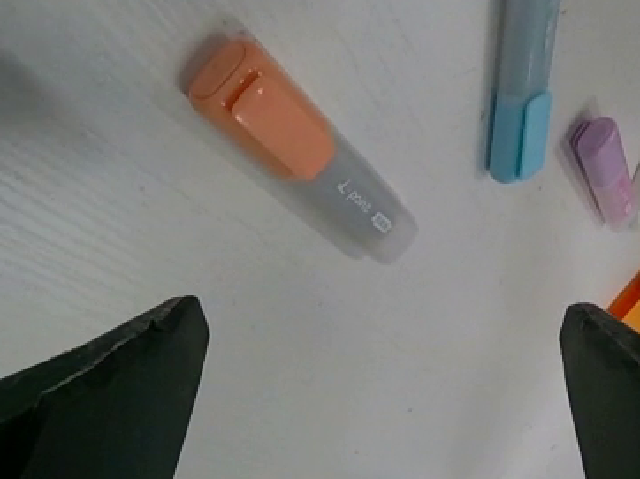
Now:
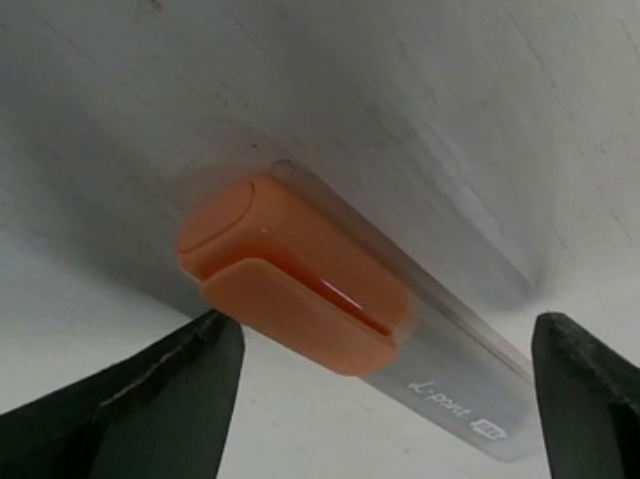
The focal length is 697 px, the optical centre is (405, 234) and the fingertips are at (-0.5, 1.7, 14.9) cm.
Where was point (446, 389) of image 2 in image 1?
[357, 187]
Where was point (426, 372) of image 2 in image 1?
[345, 174]
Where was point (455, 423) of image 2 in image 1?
[359, 220]
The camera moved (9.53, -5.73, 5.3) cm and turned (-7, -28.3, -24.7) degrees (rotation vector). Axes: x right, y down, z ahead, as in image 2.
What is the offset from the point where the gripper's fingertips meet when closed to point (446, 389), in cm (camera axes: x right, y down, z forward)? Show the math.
Same point in image 1: (357, 187)
Lens distortion: small
With the camera's turn undone = (357, 187) rotated by (7, 28.3, 24.7) degrees = (760, 155)
Parallax in x = 760 − 446 = 314 px
Pixels from centre = 760 − 405 = 355 px
Depth = (focal length × move right − pixels from centre × move ahead) ÷ parallax = (697 × 9.53 − 355 × 5.3) ÷ 314 = (6642.41 − 1881.5) ÷ 314 = 4760.91 ÷ 314 = 15.2 cm
Right of the camera = (x − centre x) × depth ÷ focal length = (446 − 405) × 15.2 ÷ 697 = 0.9 cm
Down from the camera = (y − centre y) × depth ÷ focal length = (389 − 234) × 15.2 ÷ 697 = 3.4 cm
Offset = (right, down, depth) − fingertips = (0.9, 3.4, 15.2) − (-0.5, 1.7, 14.9) = (1.4, 1.7, 0.3) cm
Between the fingers? maybe
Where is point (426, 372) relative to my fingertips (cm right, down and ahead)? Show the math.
Same point in image 1: (345, 174)
Lens distortion: small
With the camera's turn undone = (345, 174) rotated by (7, 28.3, 24.7) degrees = (754, 136)
Parallax in x = 754 − 426 = 328 px
Pixels from centre = 754 − 405 = 349 px
Depth = (focal length × move right − pixels from centre × move ahead) ÷ parallax = (697 × 9.53 − 349 × 5.3) ÷ 328 = (6642.41 − 1849.7) ÷ 328 = 4792.71 ÷ 328 = 14.6 cm
Right of the camera = (x − centre x) × depth ÷ focal length = (426 − 405) × 14.6 ÷ 697 = 0.4 cm
Down from the camera = (y − centre y) × depth ÷ focal length = (372 − 234) × 14.6 ÷ 697 = 2.9 cm
Offset = (right, down, depth) − fingertips = (0.4, 2.9, 14.6) − (-0.5, 1.7, 14.9) = (0.9, 1.2, -0.3) cm
Between the fingers? yes
